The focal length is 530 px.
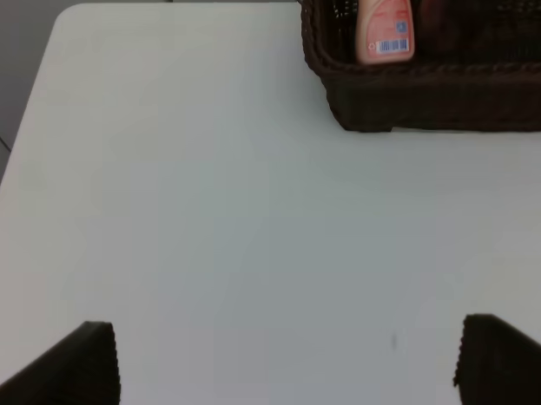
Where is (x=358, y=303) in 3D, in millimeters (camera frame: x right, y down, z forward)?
(68, 79, 409)

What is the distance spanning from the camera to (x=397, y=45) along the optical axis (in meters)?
0.486

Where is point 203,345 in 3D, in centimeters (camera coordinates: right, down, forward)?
(-5.0, 10.8, 39.8)

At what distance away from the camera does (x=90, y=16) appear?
584 millimetres

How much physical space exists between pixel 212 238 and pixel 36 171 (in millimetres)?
178

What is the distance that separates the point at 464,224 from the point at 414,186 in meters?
0.053

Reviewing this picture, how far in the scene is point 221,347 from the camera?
396 mm

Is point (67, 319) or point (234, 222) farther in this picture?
point (234, 222)

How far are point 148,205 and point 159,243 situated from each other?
0.130 feet

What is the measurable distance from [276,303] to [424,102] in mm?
204

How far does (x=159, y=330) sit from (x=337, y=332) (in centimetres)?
13.6

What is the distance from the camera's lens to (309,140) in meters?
0.492

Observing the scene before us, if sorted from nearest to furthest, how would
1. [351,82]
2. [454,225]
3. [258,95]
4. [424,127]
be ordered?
[351,82], [454,225], [424,127], [258,95]

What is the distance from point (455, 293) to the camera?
41.0 centimetres

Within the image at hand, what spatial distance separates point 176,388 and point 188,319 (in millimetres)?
51

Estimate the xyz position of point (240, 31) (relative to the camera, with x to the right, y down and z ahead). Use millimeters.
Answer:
(-32, -183, 567)

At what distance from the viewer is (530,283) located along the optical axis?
41.1cm

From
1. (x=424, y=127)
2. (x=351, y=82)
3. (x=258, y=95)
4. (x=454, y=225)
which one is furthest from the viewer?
(x=258, y=95)

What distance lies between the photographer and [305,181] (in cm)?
47.0

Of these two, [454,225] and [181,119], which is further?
[181,119]

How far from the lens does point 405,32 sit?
0.486m

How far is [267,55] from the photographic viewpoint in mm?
548
